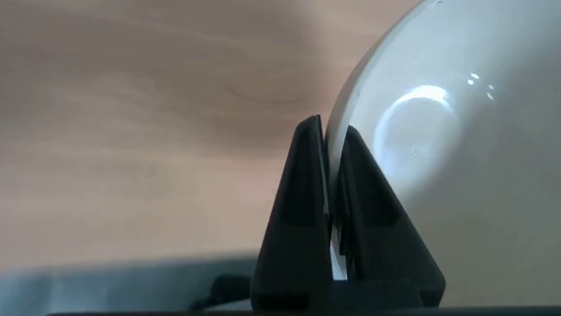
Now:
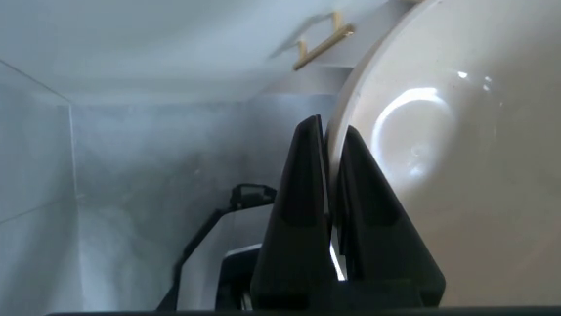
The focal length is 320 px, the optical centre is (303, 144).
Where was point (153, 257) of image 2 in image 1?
out of view
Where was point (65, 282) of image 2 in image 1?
out of view
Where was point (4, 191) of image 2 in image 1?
out of view
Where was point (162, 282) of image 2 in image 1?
out of view
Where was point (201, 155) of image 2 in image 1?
hidden
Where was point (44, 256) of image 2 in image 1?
out of view
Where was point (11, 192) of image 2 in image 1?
out of view
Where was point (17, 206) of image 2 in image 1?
out of view
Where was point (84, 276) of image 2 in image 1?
out of view
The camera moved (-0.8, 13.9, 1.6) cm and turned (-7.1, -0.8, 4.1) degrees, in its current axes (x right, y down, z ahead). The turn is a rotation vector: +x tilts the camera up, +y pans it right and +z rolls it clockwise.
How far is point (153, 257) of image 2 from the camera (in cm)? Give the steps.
Same point in image 1: out of view, so can't triangulate
Depth by eye: about 89.6 cm
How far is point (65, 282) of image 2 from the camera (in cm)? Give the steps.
Same point in image 1: out of view, so can't triangulate
Depth by eye: about 70.9 cm
